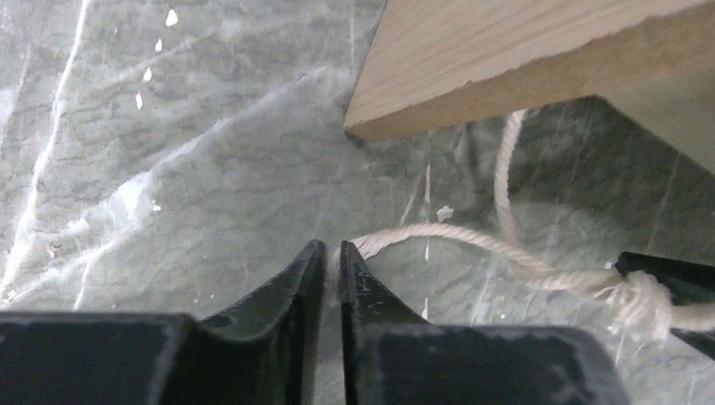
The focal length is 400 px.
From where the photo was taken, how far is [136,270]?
0.129 metres

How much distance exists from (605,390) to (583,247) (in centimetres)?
20.4

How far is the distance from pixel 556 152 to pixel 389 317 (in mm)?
160

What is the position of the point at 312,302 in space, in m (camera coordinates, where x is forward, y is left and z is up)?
(0.130, 0.015, -0.033)

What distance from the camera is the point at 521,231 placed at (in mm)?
193

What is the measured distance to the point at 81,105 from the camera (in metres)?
0.121

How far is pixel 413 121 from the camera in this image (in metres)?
0.112

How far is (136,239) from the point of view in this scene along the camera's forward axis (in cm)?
12.8

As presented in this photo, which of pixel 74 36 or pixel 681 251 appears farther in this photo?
pixel 681 251

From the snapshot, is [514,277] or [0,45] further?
[514,277]

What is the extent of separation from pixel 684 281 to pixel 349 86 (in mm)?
125

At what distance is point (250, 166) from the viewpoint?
0.142 metres

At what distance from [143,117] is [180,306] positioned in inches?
2.55

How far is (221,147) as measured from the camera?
13.8cm

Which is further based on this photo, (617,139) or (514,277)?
(617,139)

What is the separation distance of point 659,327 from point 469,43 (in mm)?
93

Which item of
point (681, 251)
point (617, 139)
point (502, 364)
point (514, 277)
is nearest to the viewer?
point (502, 364)

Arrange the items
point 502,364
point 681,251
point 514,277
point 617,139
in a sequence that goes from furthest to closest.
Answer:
point 681,251, point 617,139, point 514,277, point 502,364

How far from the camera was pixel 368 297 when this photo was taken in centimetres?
8.9

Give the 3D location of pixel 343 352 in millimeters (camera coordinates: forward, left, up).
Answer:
(145, 5, -55)

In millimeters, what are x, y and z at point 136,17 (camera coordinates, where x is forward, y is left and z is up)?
(125, 72, 60)

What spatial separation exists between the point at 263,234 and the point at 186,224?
2.7cm

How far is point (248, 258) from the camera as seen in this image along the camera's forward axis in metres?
0.143
